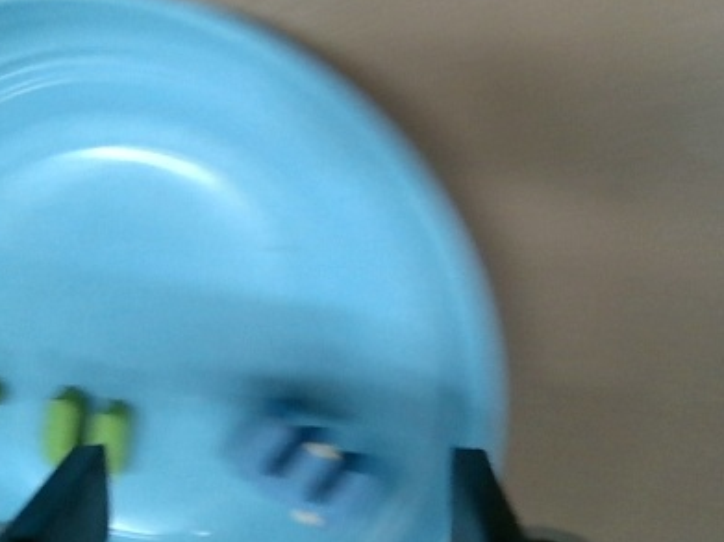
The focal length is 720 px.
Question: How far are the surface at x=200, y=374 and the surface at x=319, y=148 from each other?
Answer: About 3.0 inches

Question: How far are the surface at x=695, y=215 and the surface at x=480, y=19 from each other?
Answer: About 2.9 inches

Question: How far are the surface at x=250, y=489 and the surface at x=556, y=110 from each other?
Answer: About 5.4 inches

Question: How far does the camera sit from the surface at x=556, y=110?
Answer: About 7.1 inches

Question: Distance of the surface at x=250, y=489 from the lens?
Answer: About 8.4 inches

